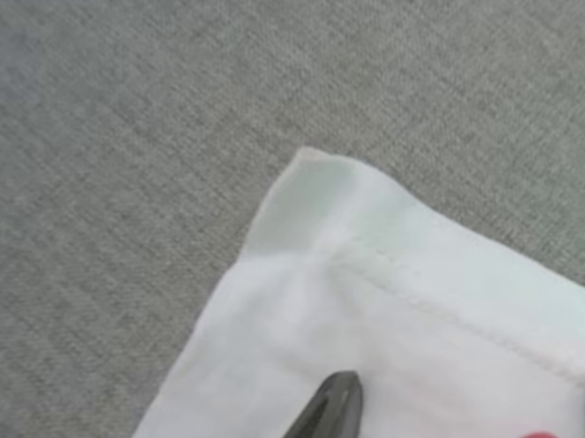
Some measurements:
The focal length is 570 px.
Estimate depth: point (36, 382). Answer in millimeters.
roughly 108 millimeters
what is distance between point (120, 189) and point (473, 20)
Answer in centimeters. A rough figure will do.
roughly 8 centimeters
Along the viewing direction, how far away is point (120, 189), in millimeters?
roughly 119 millimeters
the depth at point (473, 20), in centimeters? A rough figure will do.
roughly 12 centimeters
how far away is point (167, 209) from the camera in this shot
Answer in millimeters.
roughly 115 millimeters
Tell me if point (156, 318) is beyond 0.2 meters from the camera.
no
